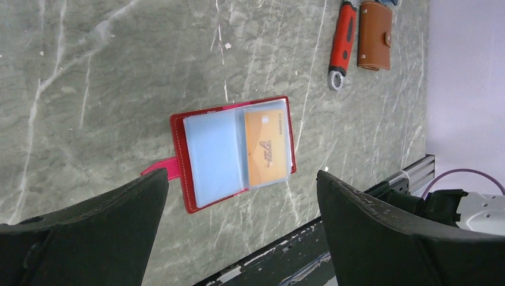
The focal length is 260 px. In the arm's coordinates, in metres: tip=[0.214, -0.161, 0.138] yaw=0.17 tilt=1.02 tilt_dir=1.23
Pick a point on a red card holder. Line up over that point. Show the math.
Red card holder: pixel (175, 164)
Going straight down, the gripper lands at: (162, 156)
Gap right in the image: about 0.012 m
Gap up in the image: about -0.007 m
Image right, in the arm's axes = (cos(yaw), sin(yaw)) = (cos(0.17), sin(0.17)) = (0.986, 0.169)
Image up, in the arm's axes = (-sin(yaw), cos(yaw)) = (-0.169, 0.986)
Move = gap right * image right + gap up * image up = 0.012 * (0.986, 0.169) + (-0.007) * (-0.169, 0.986) = (0.013, -0.005) m
Goal = tip + move = (0.214, -0.161) + (0.013, -0.005) = (0.227, -0.166) m
Distance to move = sqrt(0.013^2 + (-0.005)^2) = 0.014 m
Lined up already (within 0.02 m)? 0.014 < 0.02, so yes
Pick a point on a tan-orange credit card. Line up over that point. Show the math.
Tan-orange credit card: pixel (265, 129)
Going straight down, the gripper lands at: (162, 156)
Gap right in the image: about 0.112 m
Gap up in the image: about 0.028 m
Image right, in the arm's axes = (cos(yaw), sin(yaw)) = (cos(0.17), sin(0.17)) = (0.986, 0.169)
Image up, in the arm's axes = (-sin(yaw), cos(yaw)) = (-0.169, 0.986)
Move = gap right * image right + gap up * image up = 0.112 * (0.986, 0.169) + 0.028 * (-0.169, 0.986) = (0.106, 0.047) m
Goal = tip + move = (0.214, -0.161) + (0.106, 0.047) = (0.320, -0.114) m
Distance to move = sqrt(0.106^2 + 0.047^2) = 0.116 m
Lined up already (within 0.02 m)? 0.116 >= 0.02, so no
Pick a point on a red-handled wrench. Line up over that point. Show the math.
Red-handled wrench: pixel (346, 23)
Going straight down, the gripper lands at: (162, 156)
Gap right in the image: about 0.268 m
Gap up in the image: about 0.190 m
Image right, in the arm's axes = (cos(yaw), sin(yaw)) = (cos(0.17), sin(0.17)) = (0.986, 0.169)
Image up, in the arm's axes = (-sin(yaw), cos(yaw)) = (-0.169, 0.986)
Move = gap right * image right + gap up * image up = 0.268 * (0.986, 0.169) + 0.190 * (-0.169, 0.986) = (0.232, 0.233) m
Goal = tip + move = (0.214, -0.161) + (0.232, 0.233) = (0.446, 0.072) m
Distance to move = sqrt(0.232^2 + 0.233^2) = 0.329 m
Lined up already (within 0.02 m)? 0.329 >= 0.02, so no
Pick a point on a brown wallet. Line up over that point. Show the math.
Brown wallet: pixel (376, 14)
Going straight down, the gripper lands at: (162, 156)
Gap right in the image: about 0.344 m
Gap up in the image: about 0.223 m
Image right, in the arm's axes = (cos(yaw), sin(yaw)) = (cos(0.17), sin(0.17)) = (0.986, 0.169)
Image up, in the arm's axes = (-sin(yaw), cos(yaw)) = (-0.169, 0.986)
Move = gap right * image right + gap up * image up = 0.344 * (0.986, 0.169) + 0.223 * (-0.169, 0.986) = (0.301, 0.278) m
Goal = tip + move = (0.214, -0.161) + (0.301, 0.278) = (0.515, 0.117) m
Distance to move = sqrt(0.301^2 + 0.278^2) = 0.410 m
Lined up already (within 0.02 m)? 0.410 >= 0.02, so no
